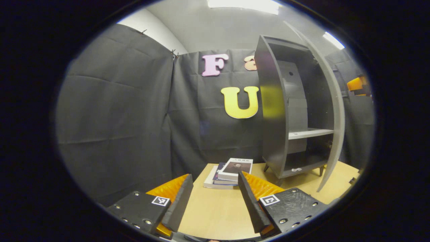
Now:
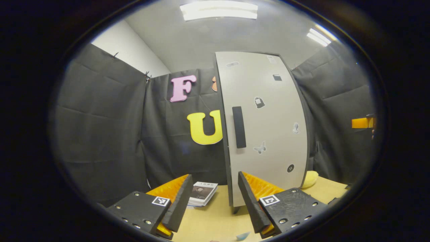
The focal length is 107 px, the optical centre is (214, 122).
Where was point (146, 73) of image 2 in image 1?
[172, 50]
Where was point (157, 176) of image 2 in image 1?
[182, 154]
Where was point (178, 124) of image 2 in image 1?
[211, 97]
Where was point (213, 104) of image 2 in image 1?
[246, 80]
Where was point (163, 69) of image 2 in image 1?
[183, 50]
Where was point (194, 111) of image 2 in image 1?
[228, 86]
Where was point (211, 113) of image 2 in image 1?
[245, 89]
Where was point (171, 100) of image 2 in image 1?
[203, 74]
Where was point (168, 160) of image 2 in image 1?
[198, 135]
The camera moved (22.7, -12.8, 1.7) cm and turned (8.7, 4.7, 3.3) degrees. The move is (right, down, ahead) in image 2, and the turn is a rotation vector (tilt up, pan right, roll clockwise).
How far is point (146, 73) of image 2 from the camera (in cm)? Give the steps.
Same point in image 1: (172, 50)
Lens distortion: too large to triangulate
Depth ≈ 108.7 cm
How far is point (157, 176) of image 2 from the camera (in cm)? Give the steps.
Same point in image 1: (182, 154)
Lens distortion: too large to triangulate
Depth ≈ 85.9 cm
